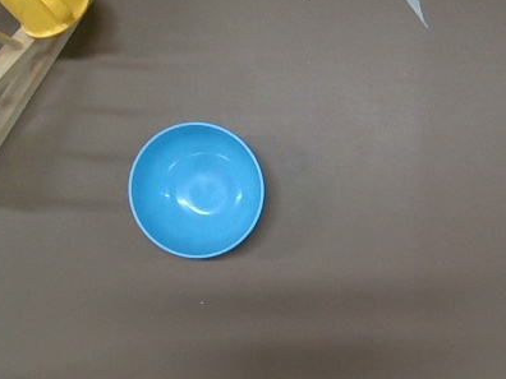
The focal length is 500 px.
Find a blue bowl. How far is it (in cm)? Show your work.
Position in the image: (197, 192)
Edge pixels: (128, 190), (265, 190)
Span in pixels = 265 - 128 = 137 px
Actual span ≈ 13.7 cm
Distance = focal length * actual span / span in pixels = 500 * 13.7 / 137 = 50.0 cm
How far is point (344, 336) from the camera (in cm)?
55.3
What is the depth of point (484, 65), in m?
0.533
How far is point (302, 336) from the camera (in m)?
0.554
